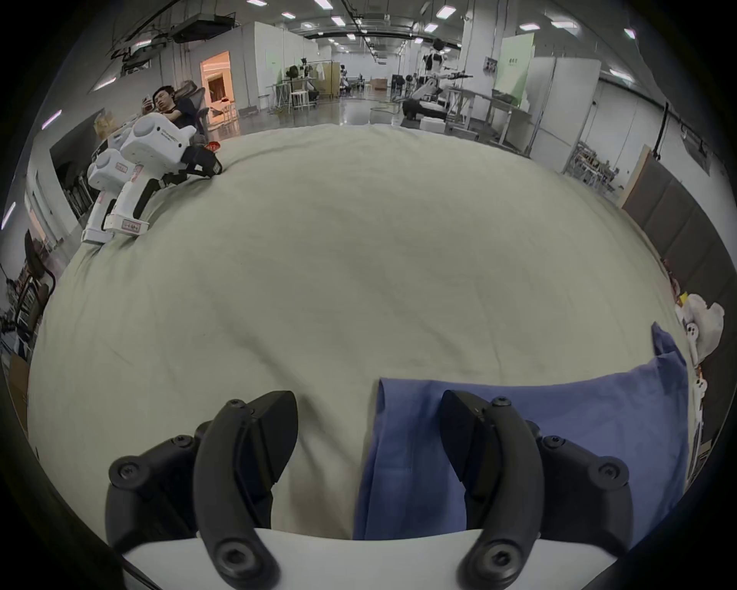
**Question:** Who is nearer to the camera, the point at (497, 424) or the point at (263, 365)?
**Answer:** The point at (497, 424)

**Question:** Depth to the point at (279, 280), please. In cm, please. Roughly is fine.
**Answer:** Roughly 15 cm

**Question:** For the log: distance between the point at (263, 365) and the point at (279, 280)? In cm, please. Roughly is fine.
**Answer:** Roughly 6 cm

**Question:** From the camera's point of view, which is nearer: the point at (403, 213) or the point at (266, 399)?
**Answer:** The point at (266, 399)

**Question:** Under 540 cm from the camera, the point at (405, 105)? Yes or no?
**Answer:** Yes

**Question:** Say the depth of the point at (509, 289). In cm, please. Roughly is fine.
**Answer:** Roughly 15 cm

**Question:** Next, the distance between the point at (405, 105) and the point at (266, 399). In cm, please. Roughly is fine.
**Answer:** Roughly 389 cm

